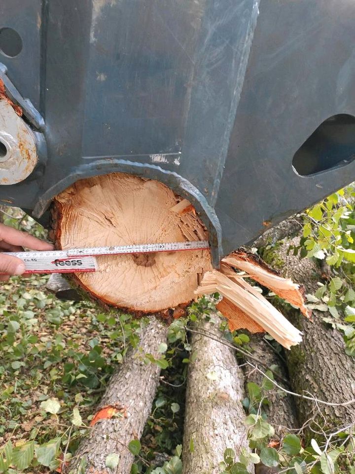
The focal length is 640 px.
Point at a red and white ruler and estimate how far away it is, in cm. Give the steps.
Position in the image: (92, 252)
Endpoints: (8, 254), (207, 243)
Apparent span = √((207 - 8)² + (254 - 243)²) = 199 px
Actual span ≈ 32.0 cm
Depth = focal length · actual span / apparent span = 640 · 32.0 / 199 = 102.9 cm
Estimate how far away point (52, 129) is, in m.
0.914
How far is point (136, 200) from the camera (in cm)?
99.6
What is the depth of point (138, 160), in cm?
91.2
